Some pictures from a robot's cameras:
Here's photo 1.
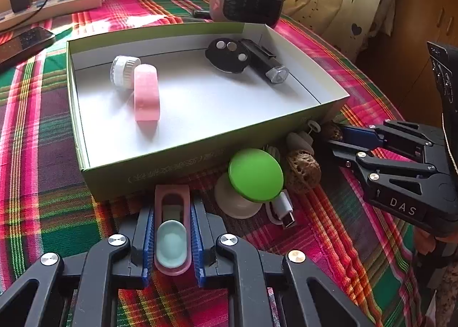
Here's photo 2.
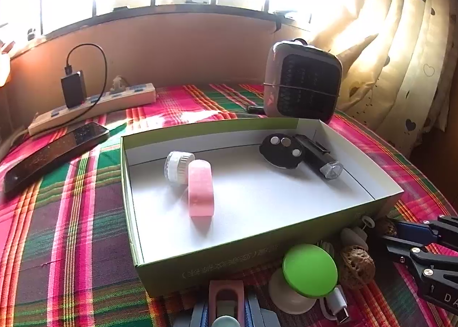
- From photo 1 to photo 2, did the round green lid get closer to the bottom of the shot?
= yes
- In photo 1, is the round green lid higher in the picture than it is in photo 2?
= yes
